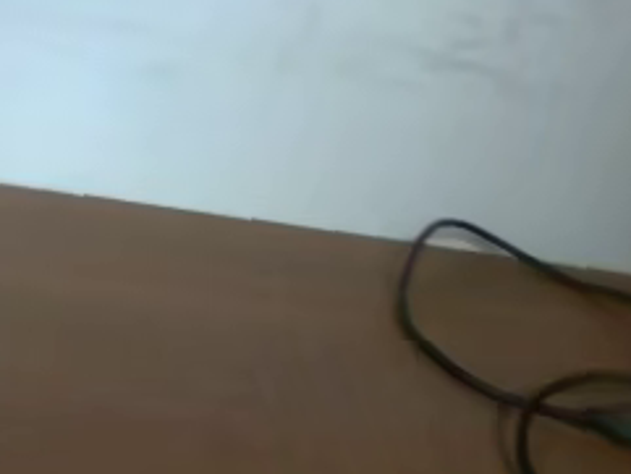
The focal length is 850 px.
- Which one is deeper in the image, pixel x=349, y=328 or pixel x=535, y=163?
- Probably pixel x=535, y=163.
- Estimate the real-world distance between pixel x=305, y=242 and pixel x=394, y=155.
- ~8.7 centimetres
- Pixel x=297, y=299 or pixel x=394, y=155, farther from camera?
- Pixel x=394, y=155 is more distant.
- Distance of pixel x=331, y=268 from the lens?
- The camera is 56.6 centimetres from pixel x=331, y=268.
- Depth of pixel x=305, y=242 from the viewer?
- 59.9 centimetres or so.
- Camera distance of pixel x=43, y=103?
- The depth is 59.1 centimetres.
